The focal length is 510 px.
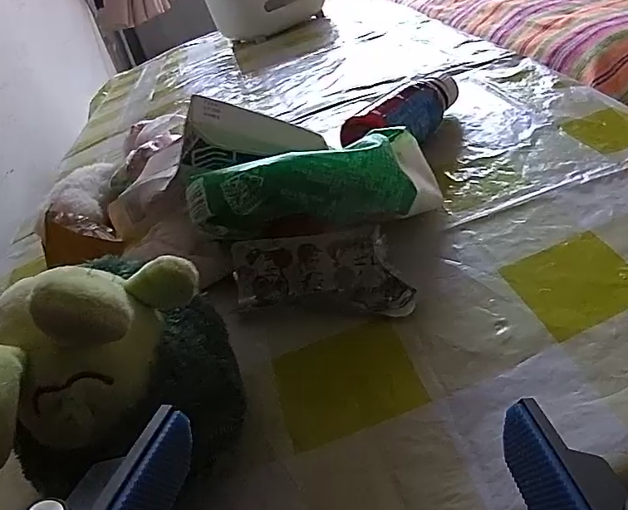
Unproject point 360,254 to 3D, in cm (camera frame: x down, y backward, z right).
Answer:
(0.0, -22.3, 2.1)

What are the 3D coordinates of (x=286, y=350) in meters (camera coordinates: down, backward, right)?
(0.043, -0.227, -0.013)

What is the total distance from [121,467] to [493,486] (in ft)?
0.38

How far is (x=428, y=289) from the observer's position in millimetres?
231

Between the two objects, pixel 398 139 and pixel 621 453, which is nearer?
pixel 621 453

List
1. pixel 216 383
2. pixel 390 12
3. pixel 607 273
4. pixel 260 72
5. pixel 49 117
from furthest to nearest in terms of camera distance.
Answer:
pixel 49 117, pixel 390 12, pixel 260 72, pixel 607 273, pixel 216 383

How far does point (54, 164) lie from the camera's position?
3.310 feet

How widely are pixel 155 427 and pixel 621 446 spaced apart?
144 mm

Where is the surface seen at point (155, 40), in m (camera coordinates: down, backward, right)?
(-0.971, -2.089, -0.725)

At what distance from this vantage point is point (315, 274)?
239 millimetres

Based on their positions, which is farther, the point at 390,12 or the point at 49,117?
the point at 49,117

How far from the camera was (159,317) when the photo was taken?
6.48 inches

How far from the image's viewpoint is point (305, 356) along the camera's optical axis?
0.22m

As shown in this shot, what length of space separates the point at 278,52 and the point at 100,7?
1.41 metres

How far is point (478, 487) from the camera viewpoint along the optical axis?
14.8 cm

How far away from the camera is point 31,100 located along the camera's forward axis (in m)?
0.96

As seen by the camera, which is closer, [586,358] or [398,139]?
[586,358]

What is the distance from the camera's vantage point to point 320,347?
223 millimetres

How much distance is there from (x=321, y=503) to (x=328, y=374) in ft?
0.20

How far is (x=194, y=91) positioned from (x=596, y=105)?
531mm

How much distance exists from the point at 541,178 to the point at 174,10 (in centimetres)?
215.0

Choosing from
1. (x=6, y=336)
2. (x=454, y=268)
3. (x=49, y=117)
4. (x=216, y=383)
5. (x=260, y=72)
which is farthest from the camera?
(x=49, y=117)

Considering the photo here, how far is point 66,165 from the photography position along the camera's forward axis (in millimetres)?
609
